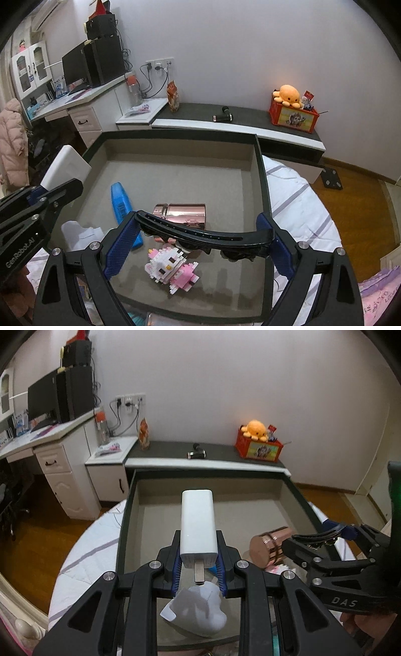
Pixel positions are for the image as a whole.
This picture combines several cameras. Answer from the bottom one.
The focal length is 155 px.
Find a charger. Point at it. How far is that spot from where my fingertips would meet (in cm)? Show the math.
Where the fingertips would meet: at (196, 535), depth ≈ 13.1 cm
Charger: at (198, 523), depth ≈ 9.8 cm
Forward = object depth - fingertip depth = 9.8 - 13.1 = -3.3 cm
Right of the fingertips ≈ 0.1 cm
Down from the fingertips ≈ -1.7 cm
Total distance = sqrt(forward^2 + right^2 + down^2) = sqrt((-3.3)^2 + 0.1^2 + (-1.7)^2) = 3.7 cm
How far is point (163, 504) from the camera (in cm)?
25.3
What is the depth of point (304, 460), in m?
1.343
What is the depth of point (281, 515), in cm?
25.9
